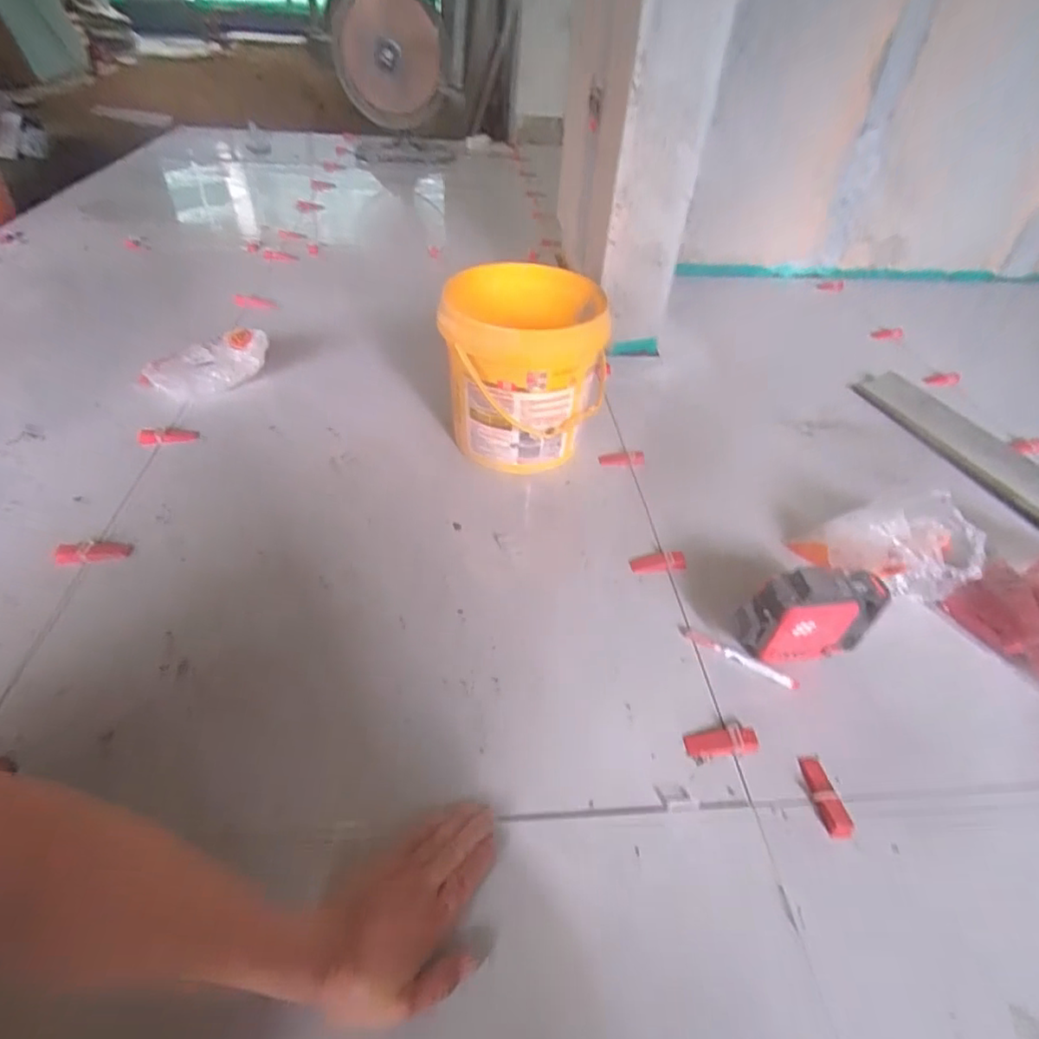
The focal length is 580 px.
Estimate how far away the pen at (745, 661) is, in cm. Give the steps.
Edge pixels: (678, 626), (797, 684)
Actual size across the line of sight: about 15.4 cm
Apparent size = sqrt((797 - 678)^2 + (684 - 626)^2) = 132 px
Distance = focal length * actual size / apparent size = 580 * 15.4 / 132 = 67.7 cm
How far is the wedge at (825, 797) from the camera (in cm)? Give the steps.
Edge pixels: (802, 756), (846, 839)
Actual size across the line of sight: about 9.2 cm
Apparent size = sqrt((846 - 802)^2 + (839 - 756)^2) = 94 px
Distance = focal length * actual size / apparent size = 580 * 9.2 / 94 = 56.8 cm
